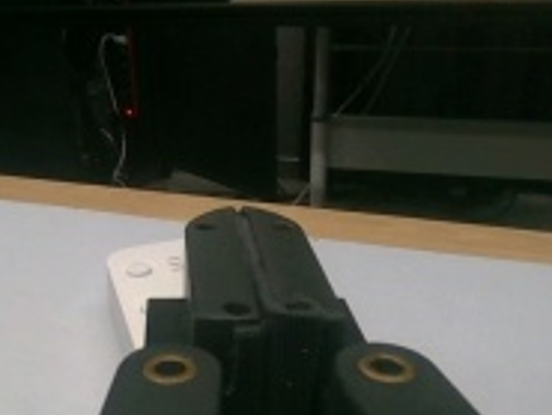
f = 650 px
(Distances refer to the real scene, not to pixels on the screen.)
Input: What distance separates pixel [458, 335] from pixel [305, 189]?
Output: about 183.5 cm
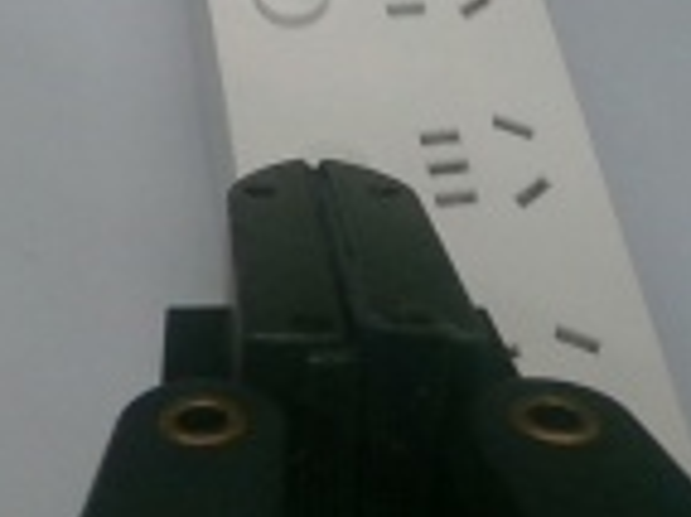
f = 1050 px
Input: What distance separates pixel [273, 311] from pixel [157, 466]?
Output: about 1.8 cm
